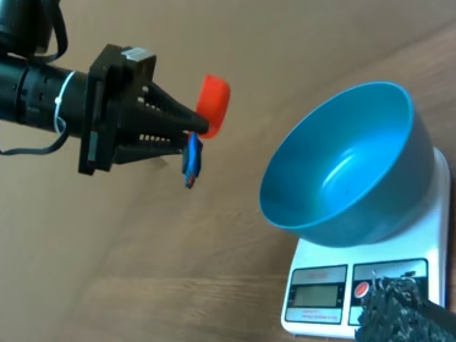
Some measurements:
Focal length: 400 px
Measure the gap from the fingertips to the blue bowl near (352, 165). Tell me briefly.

It's 37.5 centimetres.

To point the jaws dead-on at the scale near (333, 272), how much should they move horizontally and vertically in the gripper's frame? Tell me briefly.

Shift 14.7 centimetres to the right and 18.7 centimetres down.

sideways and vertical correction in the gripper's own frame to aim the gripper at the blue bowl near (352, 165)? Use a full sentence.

The gripper should go 18.4 centimetres to the right and 11.4 centimetres down.

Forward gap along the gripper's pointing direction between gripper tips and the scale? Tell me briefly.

22.3 centimetres more.

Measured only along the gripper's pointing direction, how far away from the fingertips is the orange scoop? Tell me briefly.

That'd be 29.0 centimetres.

